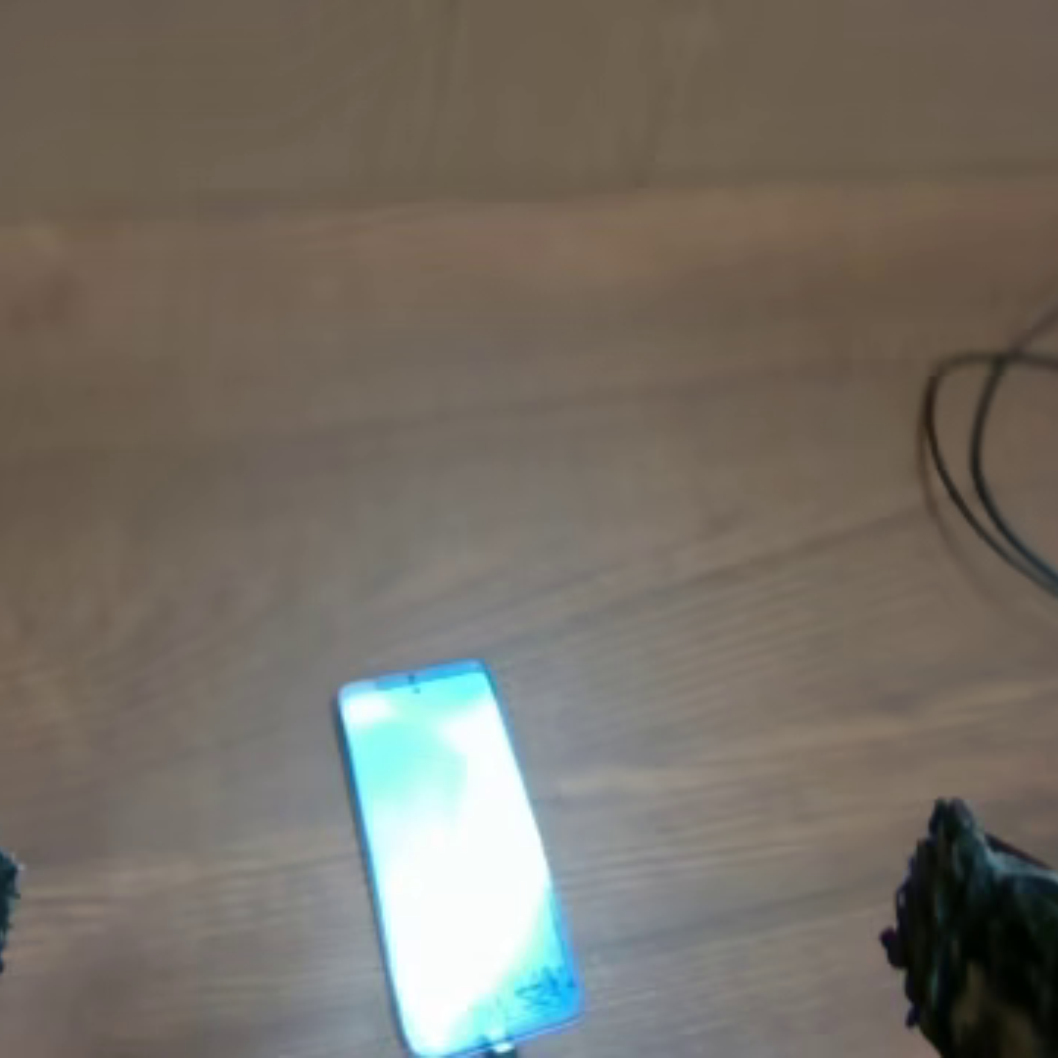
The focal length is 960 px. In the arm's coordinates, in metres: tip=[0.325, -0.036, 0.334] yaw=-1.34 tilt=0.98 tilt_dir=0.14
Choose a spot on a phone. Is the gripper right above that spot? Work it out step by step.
Phone: at (471, 921)
Where the gripper would land: (344, 1017)
Error right in the picture ≈ 0.051 m
Error up in the picture ≈ 0.037 m
Picture right, in the arm's axes = (cos(yaw), sin(yaw)) = (cos(-1.34), sin(-1.34)) = (0.229, -0.973)
Picture up, in the arm's axes = (-sin(yaw), cos(yaw)) = (0.973, 0.229)
Move = error right × picture right + error up × picture up = 0.051 × (0.229, -0.973) + 0.037 × (0.973, 0.229) = (0.048, -0.041) m
New position = tip + move = (0.325, -0.036) + (0.048, -0.041) = (0.373, -0.077) m
Distance to move = √(0.048² + (-0.041)²) = 0.063 m
Lined up (within 0.02 m)? 0.063 ≥ 0.02, so no
